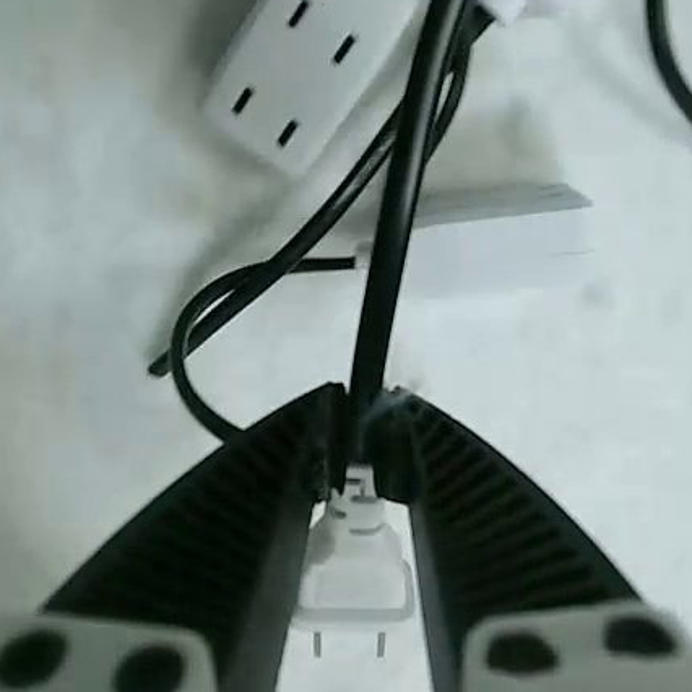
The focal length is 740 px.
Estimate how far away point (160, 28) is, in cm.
17.5
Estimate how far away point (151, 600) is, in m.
0.083
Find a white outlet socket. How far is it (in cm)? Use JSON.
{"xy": [302, 49], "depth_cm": 17.0}
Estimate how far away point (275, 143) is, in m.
0.180
